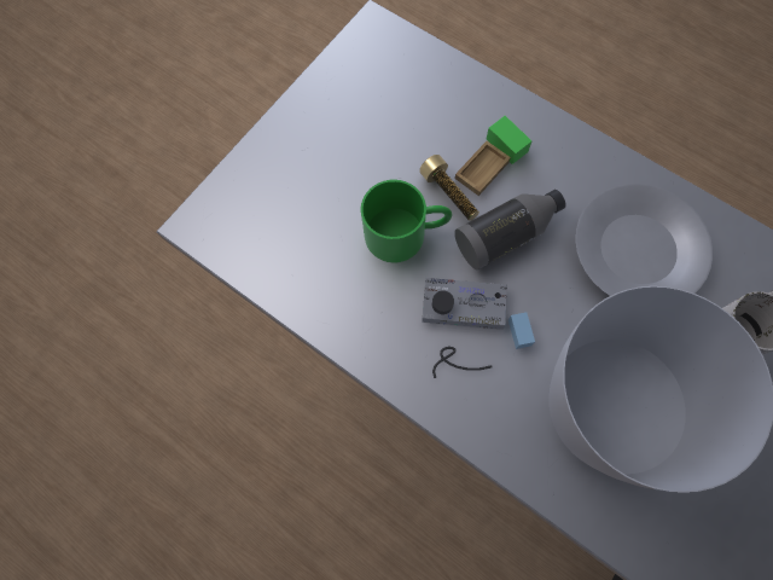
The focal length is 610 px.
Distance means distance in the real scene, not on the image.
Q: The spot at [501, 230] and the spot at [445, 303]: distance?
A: 0.122 meters
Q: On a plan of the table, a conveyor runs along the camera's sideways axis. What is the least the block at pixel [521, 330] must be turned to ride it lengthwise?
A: 79 degrees
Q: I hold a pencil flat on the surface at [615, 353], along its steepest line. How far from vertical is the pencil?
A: 90 degrees
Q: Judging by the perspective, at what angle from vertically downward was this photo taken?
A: 19 degrees
